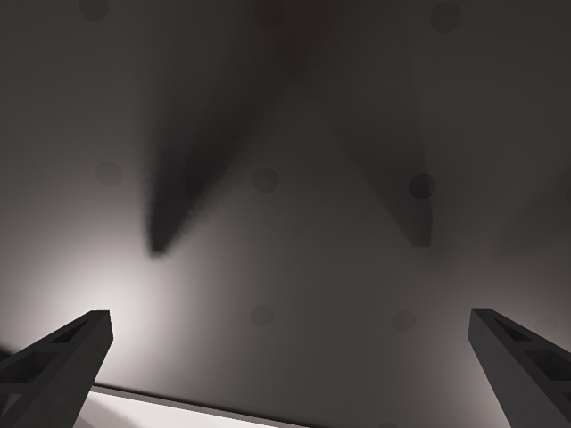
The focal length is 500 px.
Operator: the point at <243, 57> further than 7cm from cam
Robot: yes
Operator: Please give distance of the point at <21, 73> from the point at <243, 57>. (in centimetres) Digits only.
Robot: 5.7
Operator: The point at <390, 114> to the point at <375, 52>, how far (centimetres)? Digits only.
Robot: 1.6
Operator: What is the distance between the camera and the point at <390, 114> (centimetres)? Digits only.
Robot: 12.9
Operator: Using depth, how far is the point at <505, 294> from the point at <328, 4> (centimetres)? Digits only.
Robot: 9.6
